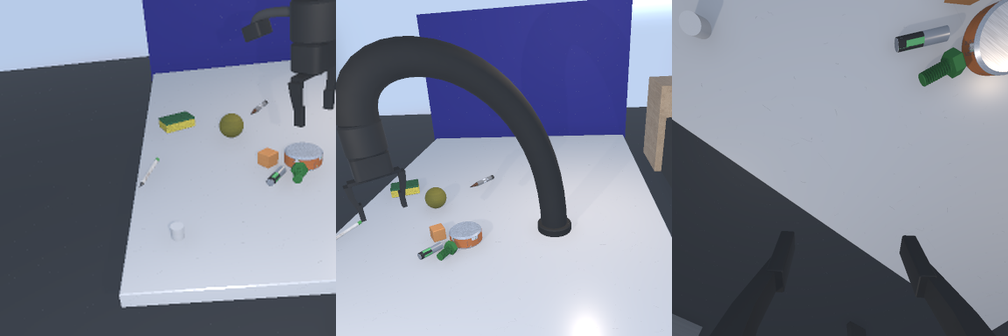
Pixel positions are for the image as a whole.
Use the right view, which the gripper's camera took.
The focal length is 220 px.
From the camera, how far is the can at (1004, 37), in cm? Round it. 27 cm
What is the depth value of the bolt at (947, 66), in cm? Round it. 29 cm
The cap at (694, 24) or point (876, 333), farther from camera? Point (876, 333)
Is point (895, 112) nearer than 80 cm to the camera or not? Yes
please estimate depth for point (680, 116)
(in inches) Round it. 12 in
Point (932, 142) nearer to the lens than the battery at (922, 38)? No
